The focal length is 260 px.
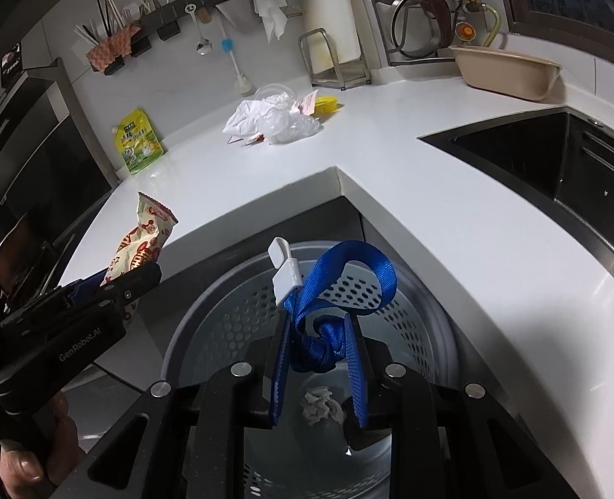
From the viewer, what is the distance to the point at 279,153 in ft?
1.029

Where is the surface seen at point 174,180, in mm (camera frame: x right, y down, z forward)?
(-226, -119, 397)

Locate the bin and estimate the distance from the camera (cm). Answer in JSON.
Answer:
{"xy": [423, 310], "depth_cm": 18.6}

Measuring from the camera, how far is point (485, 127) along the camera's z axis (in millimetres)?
235

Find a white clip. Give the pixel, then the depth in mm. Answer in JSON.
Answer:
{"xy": [284, 274], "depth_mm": 134}

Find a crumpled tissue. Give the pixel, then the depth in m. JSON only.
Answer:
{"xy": [321, 404], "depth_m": 0.351}

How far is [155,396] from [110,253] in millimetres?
322

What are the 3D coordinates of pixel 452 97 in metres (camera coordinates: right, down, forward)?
(0.243, -0.261, 0.340)

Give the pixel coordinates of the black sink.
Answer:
(572, 174)

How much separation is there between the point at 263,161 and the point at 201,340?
0.223 m

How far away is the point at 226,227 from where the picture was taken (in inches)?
9.86

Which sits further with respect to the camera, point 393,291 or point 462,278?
point 393,291

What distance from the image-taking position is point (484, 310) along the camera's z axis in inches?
4.04

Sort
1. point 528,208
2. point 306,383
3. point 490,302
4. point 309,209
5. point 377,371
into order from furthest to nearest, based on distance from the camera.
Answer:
point 306,383, point 309,209, point 528,208, point 490,302, point 377,371

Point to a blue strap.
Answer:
[342,280]

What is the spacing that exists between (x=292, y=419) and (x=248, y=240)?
286 mm

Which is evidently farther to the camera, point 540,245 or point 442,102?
point 442,102

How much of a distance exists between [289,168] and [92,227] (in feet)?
1.617

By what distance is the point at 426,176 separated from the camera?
19.2 centimetres

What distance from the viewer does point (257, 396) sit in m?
0.067

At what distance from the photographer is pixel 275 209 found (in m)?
0.256

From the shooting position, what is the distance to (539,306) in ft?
0.294
